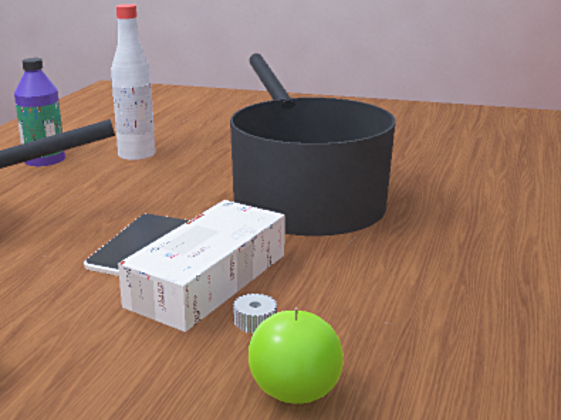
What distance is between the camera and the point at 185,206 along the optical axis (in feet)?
3.06

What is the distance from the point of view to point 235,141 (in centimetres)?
87.1

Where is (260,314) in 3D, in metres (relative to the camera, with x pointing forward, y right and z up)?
(0.660, -0.019, -0.096)

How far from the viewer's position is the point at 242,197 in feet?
2.91

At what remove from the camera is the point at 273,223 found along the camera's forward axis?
30.26 inches

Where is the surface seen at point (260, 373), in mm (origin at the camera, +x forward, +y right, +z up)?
(553, -16, -126)

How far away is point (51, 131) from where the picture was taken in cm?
105.6

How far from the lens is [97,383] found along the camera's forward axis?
58.7 centimetres

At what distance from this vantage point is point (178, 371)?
608mm

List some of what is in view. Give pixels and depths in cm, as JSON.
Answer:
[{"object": "bottle", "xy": [37, 109], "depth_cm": 103.2}, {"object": "phone", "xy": [131, 241], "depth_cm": 81.5}]

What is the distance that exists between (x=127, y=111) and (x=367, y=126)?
1.183ft

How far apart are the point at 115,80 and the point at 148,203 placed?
231 mm

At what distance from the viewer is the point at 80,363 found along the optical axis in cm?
61.1
